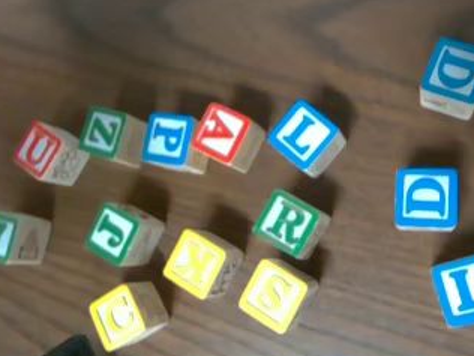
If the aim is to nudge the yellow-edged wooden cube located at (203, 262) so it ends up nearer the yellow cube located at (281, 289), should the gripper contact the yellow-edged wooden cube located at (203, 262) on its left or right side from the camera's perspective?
Left
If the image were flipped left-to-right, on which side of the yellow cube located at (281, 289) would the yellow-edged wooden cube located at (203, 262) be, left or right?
Right
